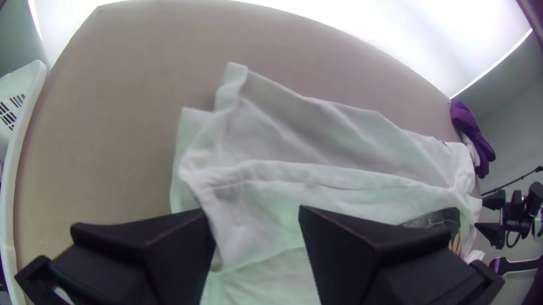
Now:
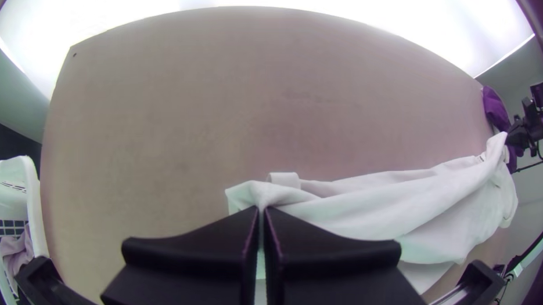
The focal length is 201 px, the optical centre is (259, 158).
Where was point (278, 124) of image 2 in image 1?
[237, 59]
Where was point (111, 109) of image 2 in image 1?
[122, 40]
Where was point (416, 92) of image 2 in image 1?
[364, 72]
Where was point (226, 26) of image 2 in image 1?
[215, 8]
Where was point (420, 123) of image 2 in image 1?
[366, 91]
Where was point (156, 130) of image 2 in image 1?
[151, 52]
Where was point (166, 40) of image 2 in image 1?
[172, 10]
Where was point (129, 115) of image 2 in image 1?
[135, 43]
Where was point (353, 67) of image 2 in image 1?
[304, 43]
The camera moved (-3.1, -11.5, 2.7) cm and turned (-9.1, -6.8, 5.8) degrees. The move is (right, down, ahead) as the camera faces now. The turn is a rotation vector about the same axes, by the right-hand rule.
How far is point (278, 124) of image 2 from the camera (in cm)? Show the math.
Same point in image 1: (237, 59)
Lens distortion: too large to triangulate
Depth ≈ 16.6 cm
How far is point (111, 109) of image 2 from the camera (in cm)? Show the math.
Same point in image 1: (122, 40)
Lens distortion: too large to triangulate
Depth ≈ 14.6 cm
